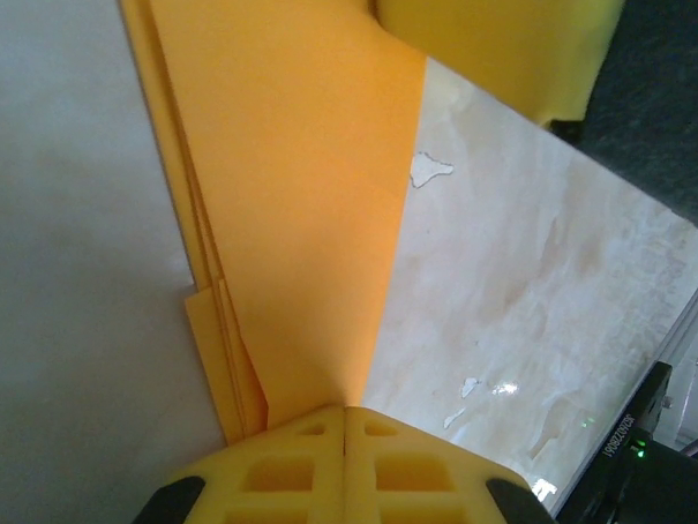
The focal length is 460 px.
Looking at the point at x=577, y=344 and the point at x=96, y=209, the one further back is the point at x=577, y=344.
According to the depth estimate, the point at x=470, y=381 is 14 centimetres from the camera.
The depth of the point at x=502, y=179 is 12 centimetres.
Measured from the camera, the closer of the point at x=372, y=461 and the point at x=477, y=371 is the point at x=372, y=461.
